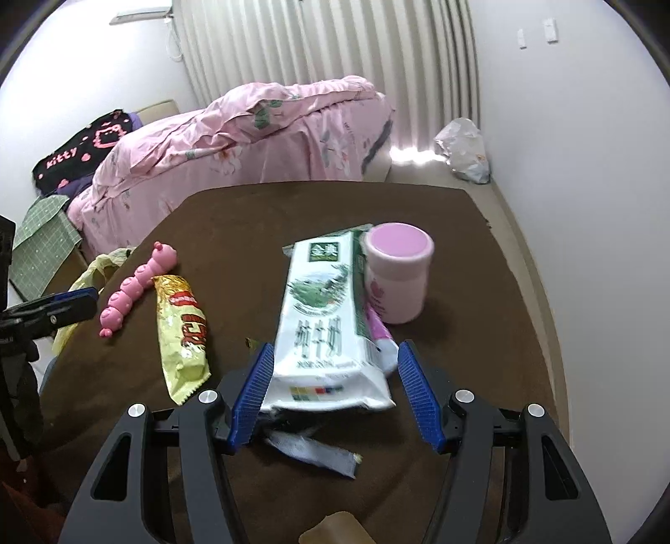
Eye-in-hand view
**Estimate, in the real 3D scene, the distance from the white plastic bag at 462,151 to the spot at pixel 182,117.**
That's roughly 156.0 centimeters.

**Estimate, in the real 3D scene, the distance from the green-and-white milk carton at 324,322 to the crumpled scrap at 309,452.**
That's roughly 8.4 centimeters.

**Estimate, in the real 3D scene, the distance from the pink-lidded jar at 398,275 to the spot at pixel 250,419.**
That's roughly 13.4 centimeters.

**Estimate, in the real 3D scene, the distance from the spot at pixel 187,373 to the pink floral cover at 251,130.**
That's roughly 46.3 centimeters.

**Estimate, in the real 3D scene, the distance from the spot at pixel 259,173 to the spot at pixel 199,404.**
That's roughly 53.1 centimeters.

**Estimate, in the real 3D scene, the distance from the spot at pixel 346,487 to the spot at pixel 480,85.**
That's roughly 227.8 centimeters.

